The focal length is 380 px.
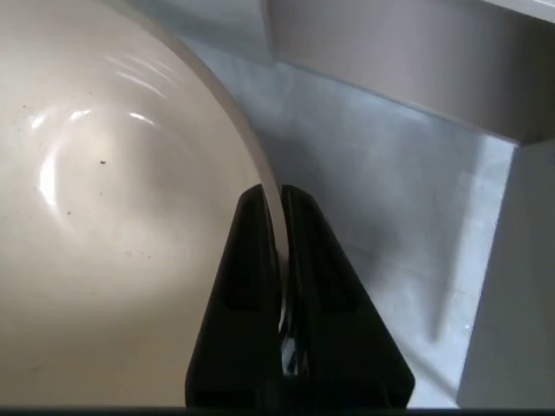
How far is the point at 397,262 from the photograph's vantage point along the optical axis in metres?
0.710

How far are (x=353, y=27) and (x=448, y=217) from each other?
376 millimetres

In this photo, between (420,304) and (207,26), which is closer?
(207,26)

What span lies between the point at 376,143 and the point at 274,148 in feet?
0.603

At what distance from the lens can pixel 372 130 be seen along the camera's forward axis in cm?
70.1

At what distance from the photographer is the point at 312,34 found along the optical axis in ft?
1.740

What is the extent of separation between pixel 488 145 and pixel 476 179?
62 millimetres

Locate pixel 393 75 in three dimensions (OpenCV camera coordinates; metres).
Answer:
(0.155, -0.179, 0.527)

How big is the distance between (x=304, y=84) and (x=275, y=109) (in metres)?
0.067

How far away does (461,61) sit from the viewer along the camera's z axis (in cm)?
51.7

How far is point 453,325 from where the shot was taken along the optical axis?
71.3 cm

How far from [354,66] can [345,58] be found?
17 millimetres

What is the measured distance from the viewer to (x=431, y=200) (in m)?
0.703

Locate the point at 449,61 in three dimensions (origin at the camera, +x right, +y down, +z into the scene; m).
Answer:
(0.224, -0.193, 0.519)

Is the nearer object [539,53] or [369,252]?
[539,53]

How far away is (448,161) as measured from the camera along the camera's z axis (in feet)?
2.282

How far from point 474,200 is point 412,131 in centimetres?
16.4

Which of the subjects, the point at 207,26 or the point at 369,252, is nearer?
the point at 207,26

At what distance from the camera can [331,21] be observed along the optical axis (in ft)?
1.726

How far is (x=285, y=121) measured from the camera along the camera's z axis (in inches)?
27.79

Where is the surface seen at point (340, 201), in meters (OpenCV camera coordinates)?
(0.114, -0.012, 0.712)
